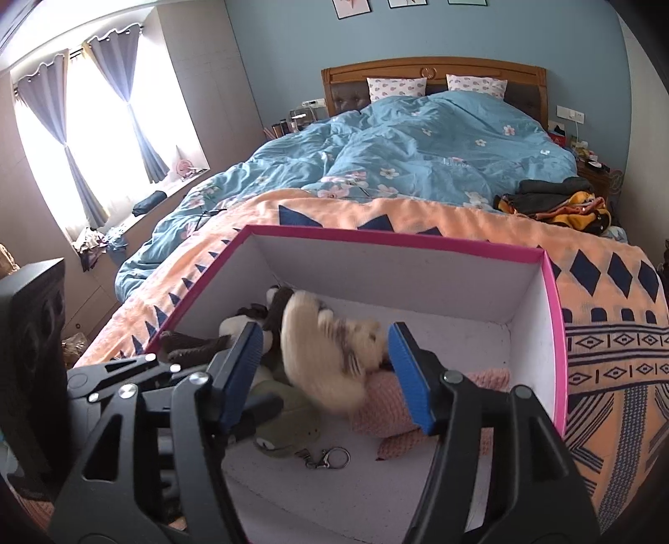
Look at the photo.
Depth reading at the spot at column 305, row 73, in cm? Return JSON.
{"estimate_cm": 184.1}
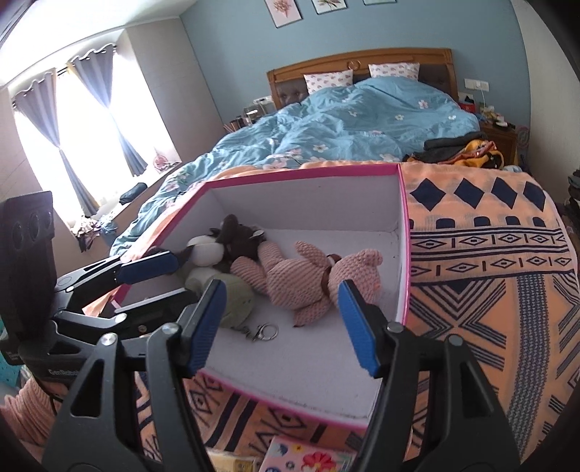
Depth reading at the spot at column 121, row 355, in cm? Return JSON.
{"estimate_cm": 5.6}
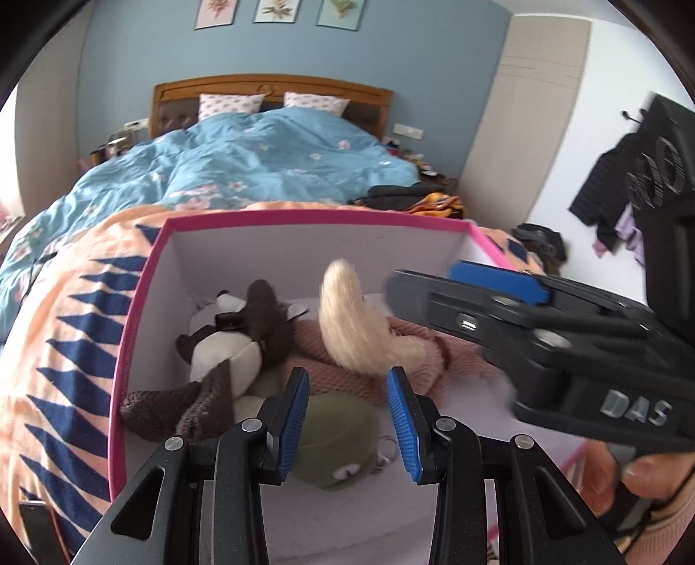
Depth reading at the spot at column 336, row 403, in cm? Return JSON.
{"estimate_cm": 14.9}
